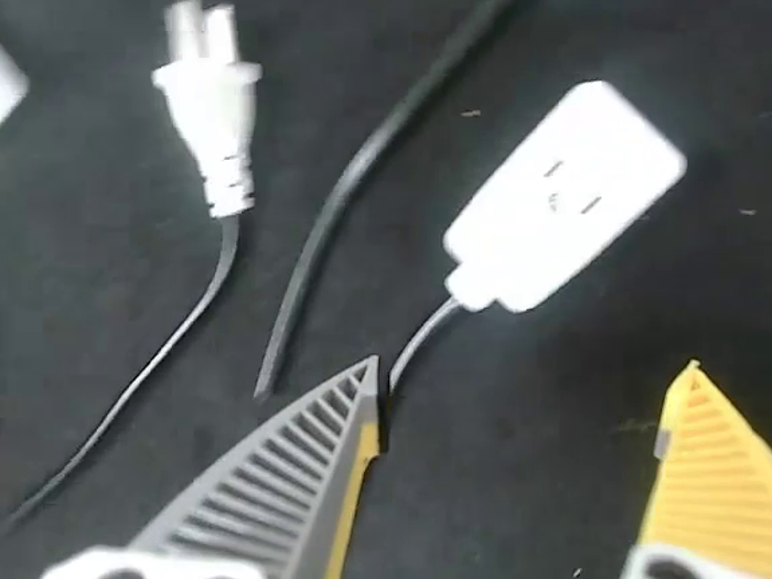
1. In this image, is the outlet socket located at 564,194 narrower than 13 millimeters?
No
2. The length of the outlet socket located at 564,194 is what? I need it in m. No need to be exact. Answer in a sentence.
Physically, the outlet socket located at 564,194 is about 0.06 meters in length.
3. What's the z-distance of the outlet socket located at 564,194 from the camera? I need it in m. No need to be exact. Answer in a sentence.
The outlet socket located at 564,194 sits 0.14 meters from the camera.
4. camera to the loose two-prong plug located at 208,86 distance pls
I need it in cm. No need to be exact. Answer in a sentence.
Looking through the camera, the loose two-prong plug located at 208,86 is about 16 centimeters away.
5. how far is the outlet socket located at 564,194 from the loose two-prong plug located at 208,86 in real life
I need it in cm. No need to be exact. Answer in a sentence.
Between the loose two-prong plug located at 208,86 and the outlet socket located at 564,194, the distance is 9 centimeters.
